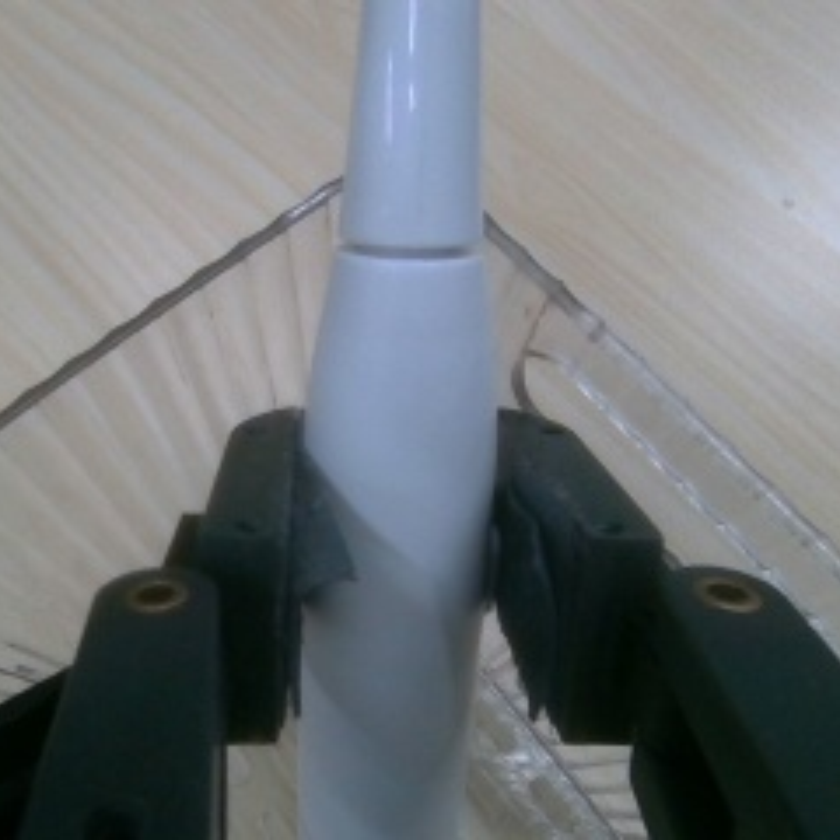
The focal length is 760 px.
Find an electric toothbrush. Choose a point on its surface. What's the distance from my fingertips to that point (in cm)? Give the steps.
Where the fingertips would meet: at (384, 464), depth ≈ 11.2 cm
Electric toothbrush: at (400, 351), depth ≈ 8.2 cm
Forward = object depth - fingertip depth = 8.2 - 11.2 = -3.0 cm
Right of the fingertips ≈ -0.1 cm
Down from the fingertips ≈ -1.4 cm
Distance = √(forward² + right² + down²) = √((-3.0)² + (-0.1)² + (-1.4)²) = 3.3 cm
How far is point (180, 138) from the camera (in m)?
0.250
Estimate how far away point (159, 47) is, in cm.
26.9
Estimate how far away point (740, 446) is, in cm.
20.3
